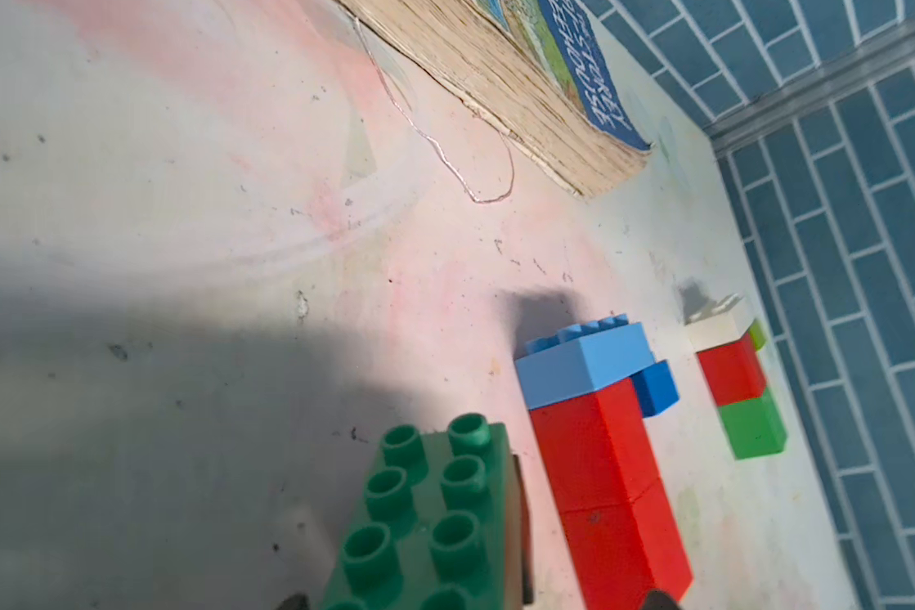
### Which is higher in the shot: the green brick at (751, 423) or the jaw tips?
the green brick at (751, 423)

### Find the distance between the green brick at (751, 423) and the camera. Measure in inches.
~14.9 inches

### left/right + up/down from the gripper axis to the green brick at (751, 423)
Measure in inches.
right: 7.5 inches, down: 6.3 inches

